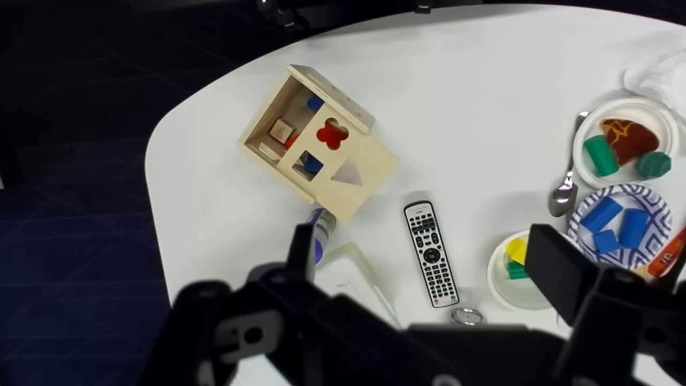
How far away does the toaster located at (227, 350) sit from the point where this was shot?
I don't see any toaster in this image.
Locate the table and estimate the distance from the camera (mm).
(471, 123), 651 millimetres
